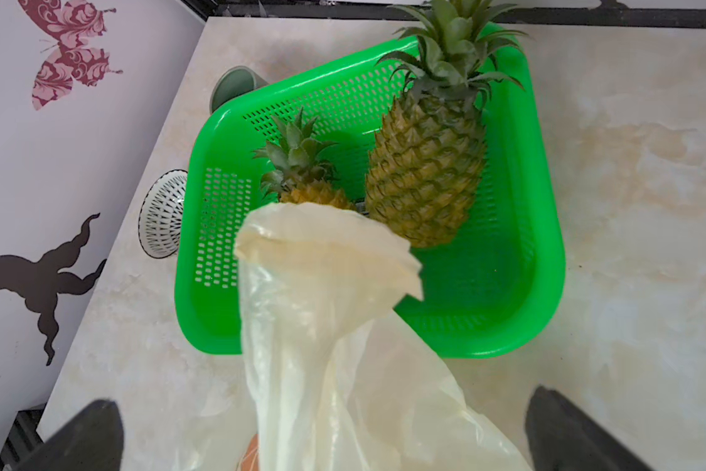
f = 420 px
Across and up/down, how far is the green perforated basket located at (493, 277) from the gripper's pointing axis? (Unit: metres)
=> Right: 0.156 m, down: 0.163 m.
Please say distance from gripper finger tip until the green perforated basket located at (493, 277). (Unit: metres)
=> 0.336 m.
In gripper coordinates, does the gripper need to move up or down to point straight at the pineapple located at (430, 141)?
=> Down.
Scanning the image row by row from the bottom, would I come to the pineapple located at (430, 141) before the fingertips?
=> No.
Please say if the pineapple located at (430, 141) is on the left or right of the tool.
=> Right.
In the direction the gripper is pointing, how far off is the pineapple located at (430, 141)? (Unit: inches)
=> 9.7 in.
